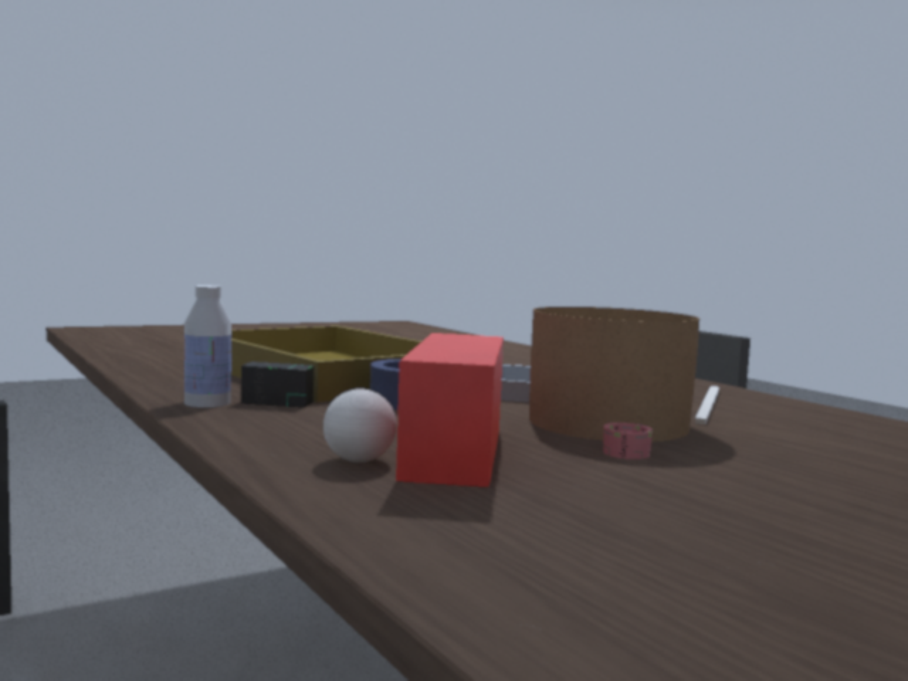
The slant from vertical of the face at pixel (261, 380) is 0°.
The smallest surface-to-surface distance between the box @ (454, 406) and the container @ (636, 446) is 11cm.
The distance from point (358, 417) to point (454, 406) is 9cm.
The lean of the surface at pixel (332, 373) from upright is 0°.
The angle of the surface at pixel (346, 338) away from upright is 0°.
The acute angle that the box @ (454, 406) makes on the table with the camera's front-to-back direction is 5°.
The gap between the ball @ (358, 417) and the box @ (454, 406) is 1cm.
